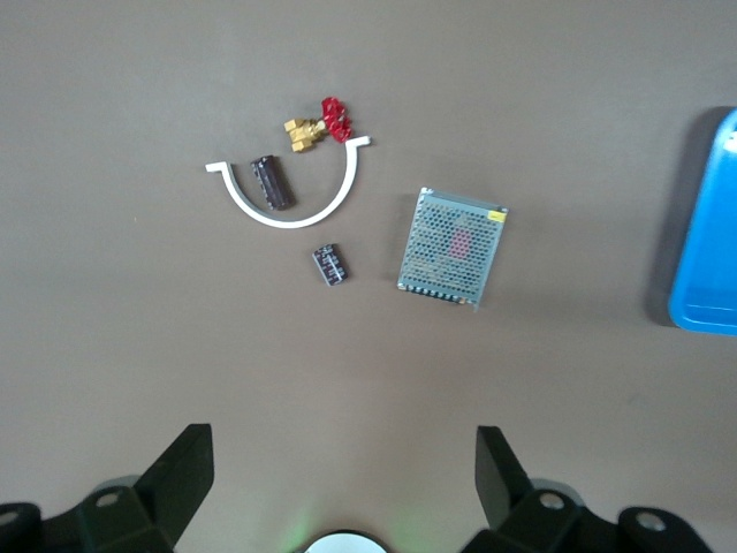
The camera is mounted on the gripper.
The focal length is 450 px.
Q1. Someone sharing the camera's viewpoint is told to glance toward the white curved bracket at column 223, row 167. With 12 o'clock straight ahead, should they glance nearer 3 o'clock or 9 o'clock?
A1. 9 o'clock.

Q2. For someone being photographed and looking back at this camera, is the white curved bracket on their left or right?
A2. Right.

